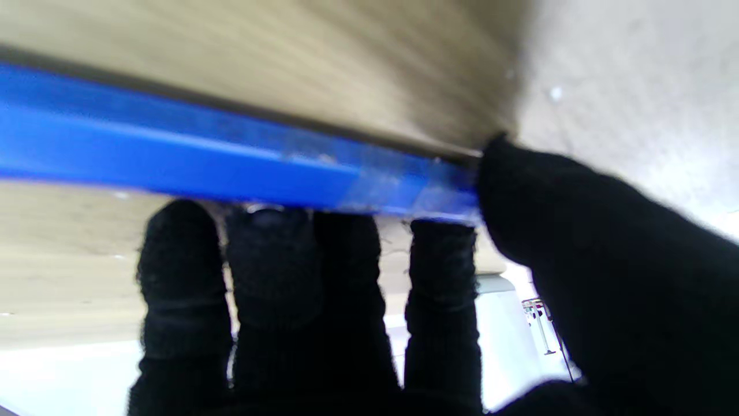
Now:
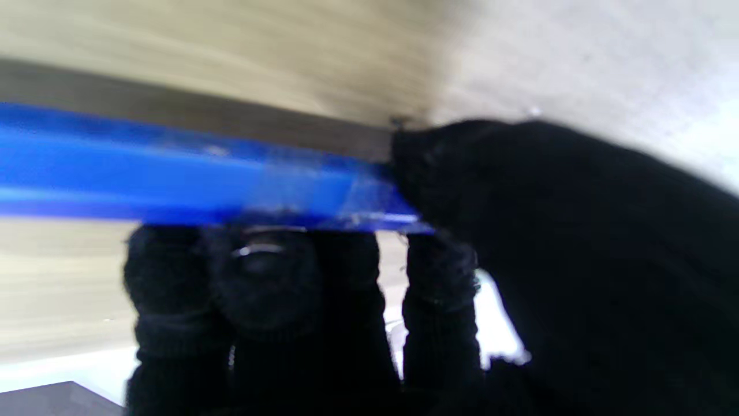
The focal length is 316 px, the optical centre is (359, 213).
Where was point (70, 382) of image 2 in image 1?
out of view
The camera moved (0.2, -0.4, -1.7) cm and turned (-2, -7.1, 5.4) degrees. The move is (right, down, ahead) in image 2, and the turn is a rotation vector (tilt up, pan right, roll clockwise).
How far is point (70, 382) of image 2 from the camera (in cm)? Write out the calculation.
Same point in image 1: out of view, so can't triangulate
Depth by eye ≈ 37.4 cm
